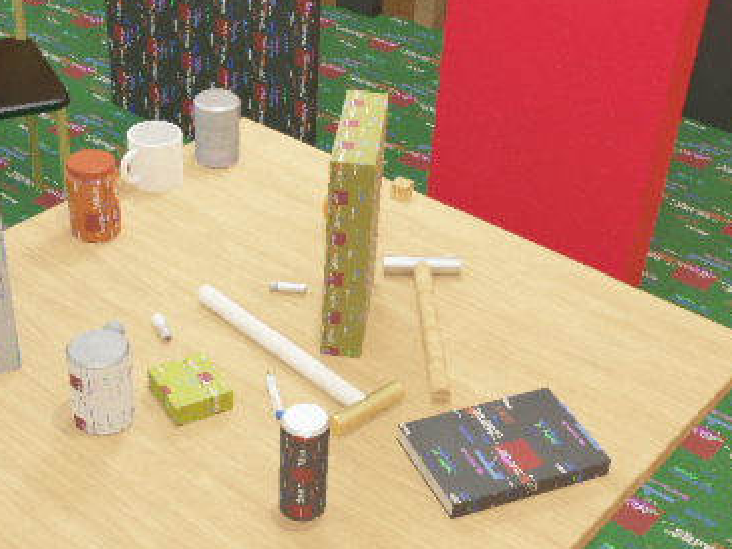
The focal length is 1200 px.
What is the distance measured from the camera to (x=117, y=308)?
1.631 meters

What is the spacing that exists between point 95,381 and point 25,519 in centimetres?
17.5

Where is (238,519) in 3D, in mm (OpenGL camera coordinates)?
(-141, -272, -1316)

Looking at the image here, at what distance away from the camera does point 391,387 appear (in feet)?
4.871

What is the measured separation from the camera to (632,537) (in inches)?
97.53

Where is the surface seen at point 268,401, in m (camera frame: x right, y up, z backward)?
(-0.122, -0.158, -1.488)

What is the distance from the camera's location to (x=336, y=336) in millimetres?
1555

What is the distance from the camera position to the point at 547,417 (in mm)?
1461

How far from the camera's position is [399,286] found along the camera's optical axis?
1.716 m

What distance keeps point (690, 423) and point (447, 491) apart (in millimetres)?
363

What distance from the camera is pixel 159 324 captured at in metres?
1.583

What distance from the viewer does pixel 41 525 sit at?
128.8cm

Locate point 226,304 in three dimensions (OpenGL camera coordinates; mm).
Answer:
(-188, -41, -1612)

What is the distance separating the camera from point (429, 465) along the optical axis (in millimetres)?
1376
